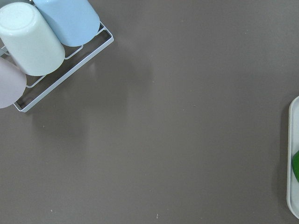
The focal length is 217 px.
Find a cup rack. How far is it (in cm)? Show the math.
Location: (70, 72)
Edges: (13, 103), (106, 28)
Size in the image = sqrt((106 - 13)^2 + (103 - 28)^2) = 119 px
Actual size: about 23.0 cm
Depth = focal length * actual size / size in the image = 217 * 23.0 / 119 = 41.9 cm
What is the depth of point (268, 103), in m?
0.402
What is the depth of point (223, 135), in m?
0.396
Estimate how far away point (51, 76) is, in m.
0.424
